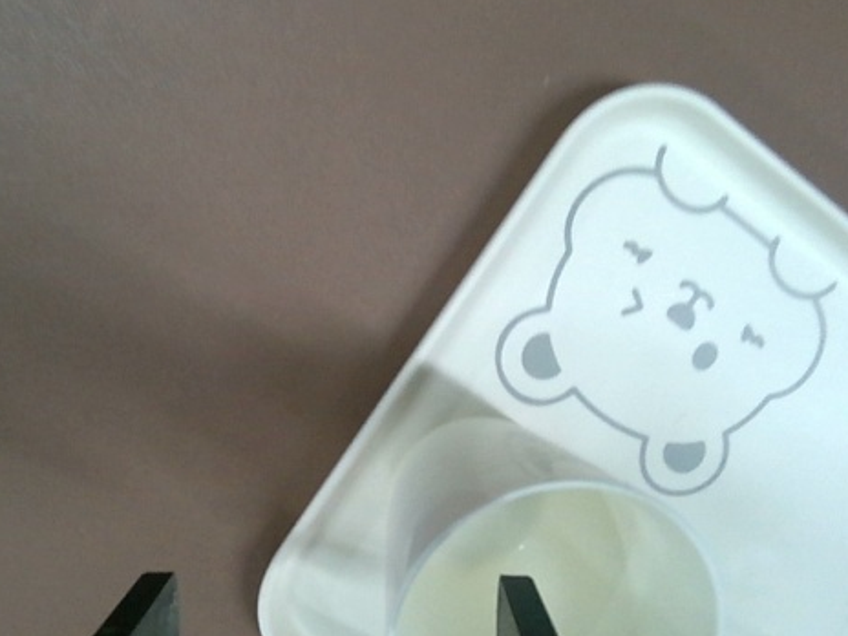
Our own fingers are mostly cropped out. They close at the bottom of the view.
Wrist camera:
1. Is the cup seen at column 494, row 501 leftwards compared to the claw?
No
